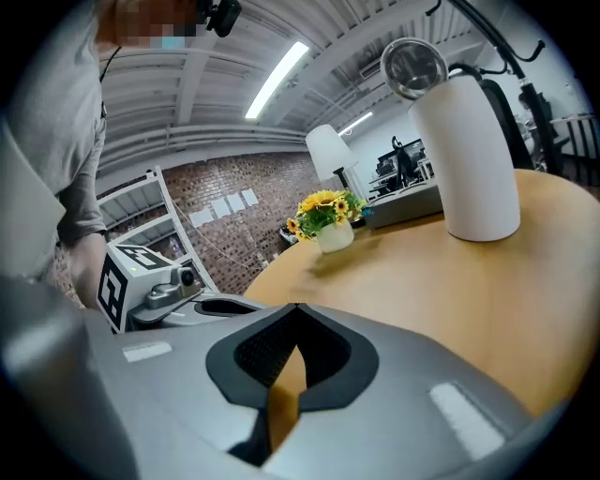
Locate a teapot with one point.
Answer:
[466, 155]

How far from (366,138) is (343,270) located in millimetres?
5437

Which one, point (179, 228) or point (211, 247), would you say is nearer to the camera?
point (179, 228)

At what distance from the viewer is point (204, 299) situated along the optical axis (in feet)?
0.464

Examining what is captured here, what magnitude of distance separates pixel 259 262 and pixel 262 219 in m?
0.762

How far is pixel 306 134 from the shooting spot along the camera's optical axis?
312.5cm

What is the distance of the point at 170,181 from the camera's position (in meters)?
1.566

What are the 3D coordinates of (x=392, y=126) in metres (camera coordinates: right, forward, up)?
(2.918, 3.306, 3.399)

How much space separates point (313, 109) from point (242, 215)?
9.945 feet

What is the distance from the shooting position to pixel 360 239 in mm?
381

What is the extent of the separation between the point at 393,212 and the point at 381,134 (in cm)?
518.6

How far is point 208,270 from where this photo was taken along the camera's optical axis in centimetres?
176.2

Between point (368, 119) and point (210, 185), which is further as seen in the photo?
point (368, 119)

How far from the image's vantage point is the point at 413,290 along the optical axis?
0.476ft

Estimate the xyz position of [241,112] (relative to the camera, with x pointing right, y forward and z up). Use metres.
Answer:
(-1.024, 1.991, 2.222)

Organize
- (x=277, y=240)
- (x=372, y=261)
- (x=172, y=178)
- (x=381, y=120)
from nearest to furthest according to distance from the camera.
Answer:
(x=372, y=261), (x=172, y=178), (x=277, y=240), (x=381, y=120)

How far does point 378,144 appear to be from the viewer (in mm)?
3865

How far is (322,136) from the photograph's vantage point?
1.428ft
